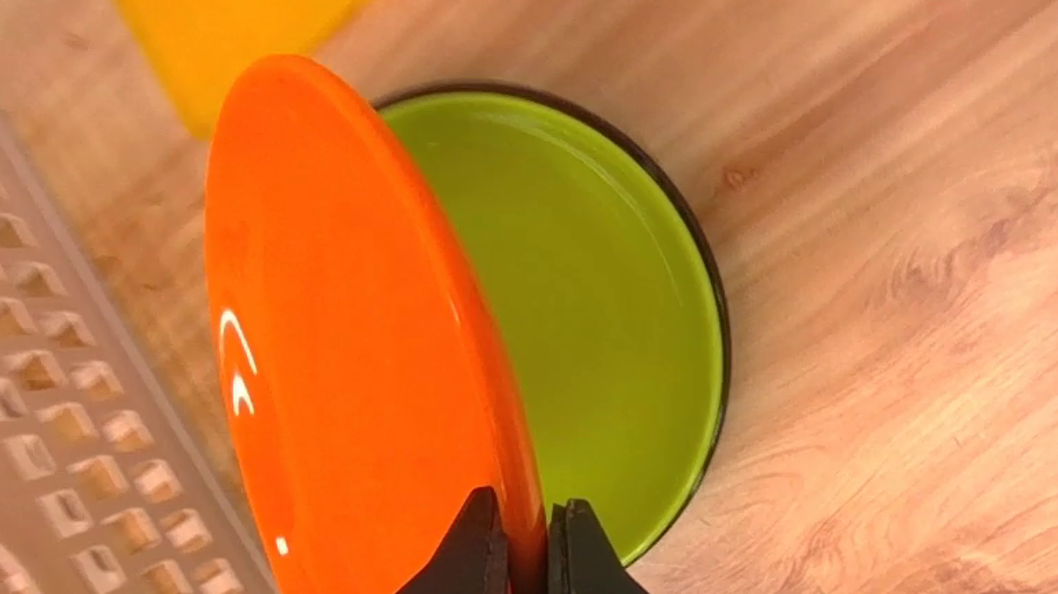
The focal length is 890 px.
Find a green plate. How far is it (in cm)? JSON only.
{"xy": [570, 214], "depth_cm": 25.6}
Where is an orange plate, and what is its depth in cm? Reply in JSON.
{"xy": [368, 393], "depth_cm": 18.2}
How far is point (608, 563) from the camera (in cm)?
11.1
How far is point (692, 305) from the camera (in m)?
0.246
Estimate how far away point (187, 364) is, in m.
0.325
